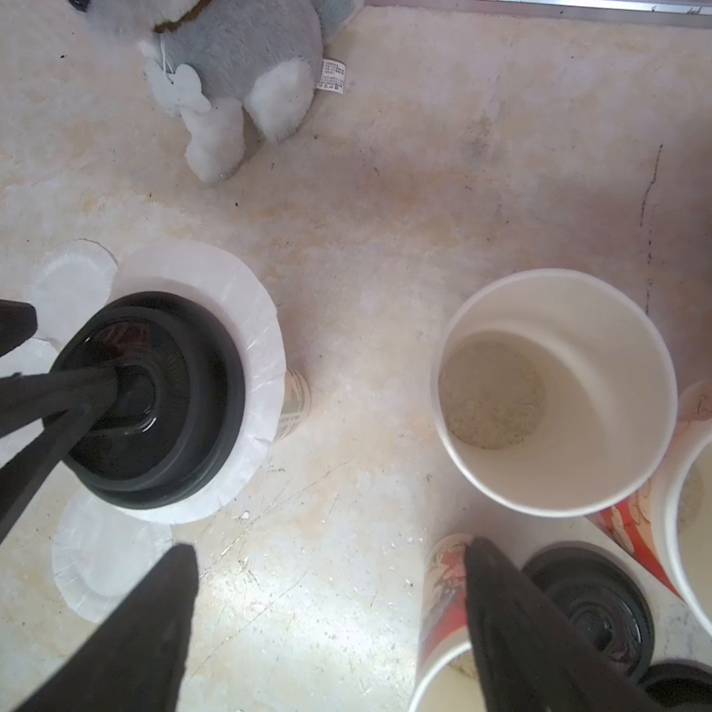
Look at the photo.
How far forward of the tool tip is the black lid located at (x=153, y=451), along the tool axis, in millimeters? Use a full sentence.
To be level with the black lid located at (x=153, y=451), the gripper must still advance 64 millimeters.
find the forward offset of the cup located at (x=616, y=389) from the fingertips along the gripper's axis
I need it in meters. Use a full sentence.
The approach depth from the fingertips to the cup located at (x=616, y=389) is about 0.087 meters.
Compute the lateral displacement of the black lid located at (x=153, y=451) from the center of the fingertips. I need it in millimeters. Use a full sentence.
Measured left/right from the fingertips, the black lid located at (x=153, y=451) sits 71 millimeters to the left.
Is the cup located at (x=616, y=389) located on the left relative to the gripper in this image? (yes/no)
no
